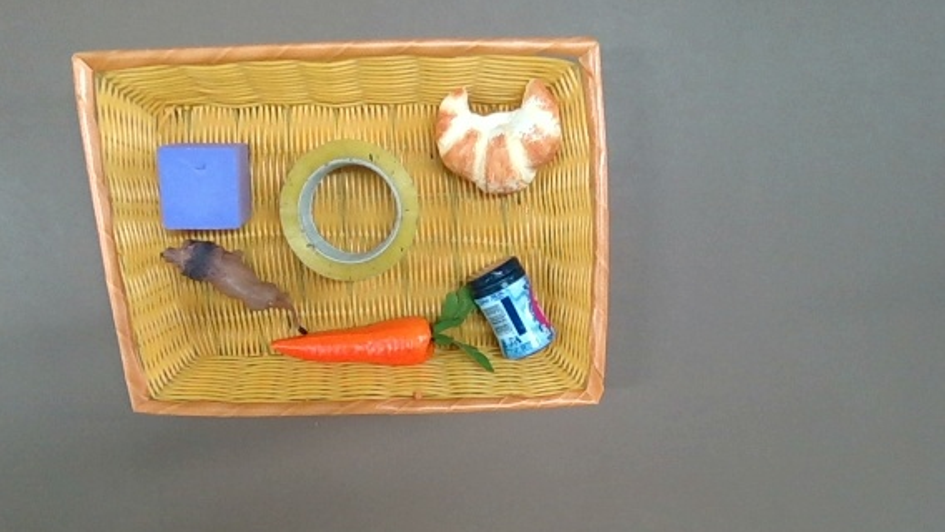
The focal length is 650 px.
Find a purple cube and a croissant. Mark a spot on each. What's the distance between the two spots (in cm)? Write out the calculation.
Purple cube: at (203, 178), depth ≈ 49.2 cm
Croissant: at (499, 148), depth ≈ 49.9 cm
Gap across the image ≈ 22.9 cm
Depth gap = 49.9 − 49.2 = 0.7 cm
Distance = √(gap across the image² + depth gap²) = √(22.9² + 0.7²) = 22.9 cm
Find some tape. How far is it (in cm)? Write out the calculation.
Position in the image: (340, 265)
Edge pixels: (349, 140), (349, 280)
Apparent span = 280 − 140 = 140 px
True span ≈ 11.0 cm
Depth = focal length × true span ÷ apparent span = 650 × 11.0 ÷ 140 = 51.1 cm
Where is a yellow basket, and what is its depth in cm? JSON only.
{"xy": [197, 356], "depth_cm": 58.1}
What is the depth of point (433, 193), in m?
0.559
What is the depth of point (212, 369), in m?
0.568
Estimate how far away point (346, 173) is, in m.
0.556
